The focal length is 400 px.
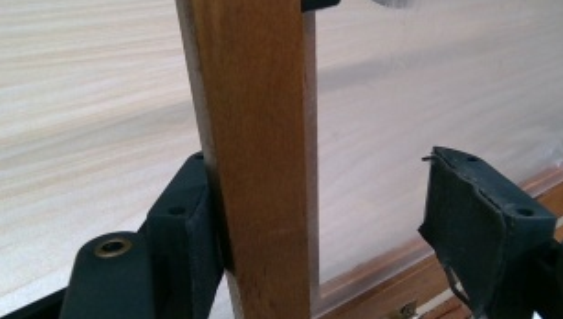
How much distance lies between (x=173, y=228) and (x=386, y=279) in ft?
0.190

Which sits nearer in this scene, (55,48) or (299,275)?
(299,275)

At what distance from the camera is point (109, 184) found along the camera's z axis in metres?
0.201

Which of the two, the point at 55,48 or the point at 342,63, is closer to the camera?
the point at 342,63

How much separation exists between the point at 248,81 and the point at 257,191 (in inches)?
0.81

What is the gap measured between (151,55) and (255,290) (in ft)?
0.746

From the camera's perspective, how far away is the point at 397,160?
95mm

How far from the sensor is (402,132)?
0.305 feet

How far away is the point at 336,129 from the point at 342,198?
17 millimetres

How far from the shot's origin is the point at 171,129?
0.755 ft

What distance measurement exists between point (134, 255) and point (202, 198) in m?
0.016

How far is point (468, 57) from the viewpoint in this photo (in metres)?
0.095

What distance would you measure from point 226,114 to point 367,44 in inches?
1.30

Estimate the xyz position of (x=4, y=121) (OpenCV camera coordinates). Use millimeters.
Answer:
(-147, -20, 217)

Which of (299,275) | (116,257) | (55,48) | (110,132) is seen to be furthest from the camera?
(55,48)

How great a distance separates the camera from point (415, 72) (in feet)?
0.290

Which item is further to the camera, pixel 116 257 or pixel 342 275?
pixel 342 275

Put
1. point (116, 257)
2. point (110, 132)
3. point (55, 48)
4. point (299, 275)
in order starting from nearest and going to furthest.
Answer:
point (116, 257) < point (299, 275) < point (110, 132) < point (55, 48)

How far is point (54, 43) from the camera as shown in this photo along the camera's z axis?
26.5 centimetres

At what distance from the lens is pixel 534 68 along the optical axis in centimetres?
11.8

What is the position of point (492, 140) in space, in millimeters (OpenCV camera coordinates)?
(66, -6, 121)

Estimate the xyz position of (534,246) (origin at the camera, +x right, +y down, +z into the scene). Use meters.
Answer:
(0.045, 0.016, 0.069)

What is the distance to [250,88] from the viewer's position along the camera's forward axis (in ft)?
0.213
